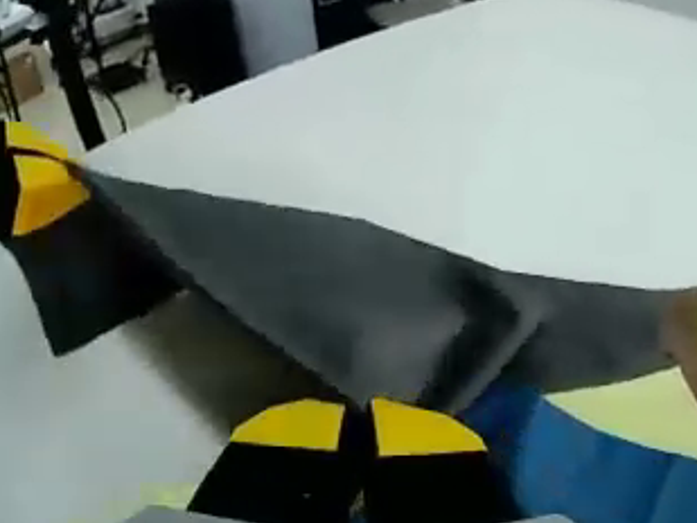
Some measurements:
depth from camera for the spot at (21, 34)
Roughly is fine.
Approx. 33 centimetres
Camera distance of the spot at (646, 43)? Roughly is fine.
Approx. 48 centimetres
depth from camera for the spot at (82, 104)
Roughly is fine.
Approx. 54 centimetres
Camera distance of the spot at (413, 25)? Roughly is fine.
Approx. 55 centimetres
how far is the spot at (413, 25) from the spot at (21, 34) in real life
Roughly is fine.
Approx. 47 centimetres
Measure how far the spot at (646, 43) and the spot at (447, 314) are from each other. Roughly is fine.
Approx. 53 centimetres
